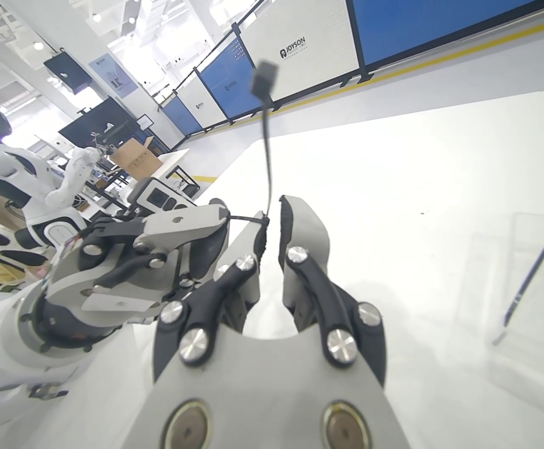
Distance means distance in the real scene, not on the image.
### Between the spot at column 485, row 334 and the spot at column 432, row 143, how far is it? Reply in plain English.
That's roughly 247 mm.

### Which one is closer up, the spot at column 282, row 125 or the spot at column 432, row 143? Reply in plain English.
The spot at column 432, row 143 is closer to the camera.

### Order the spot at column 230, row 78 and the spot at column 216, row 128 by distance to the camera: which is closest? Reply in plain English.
The nearer one is the spot at column 230, row 78.

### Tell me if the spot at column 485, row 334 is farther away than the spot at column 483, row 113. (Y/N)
N

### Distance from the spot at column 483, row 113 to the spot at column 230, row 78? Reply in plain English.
They're about 3455 mm apart.

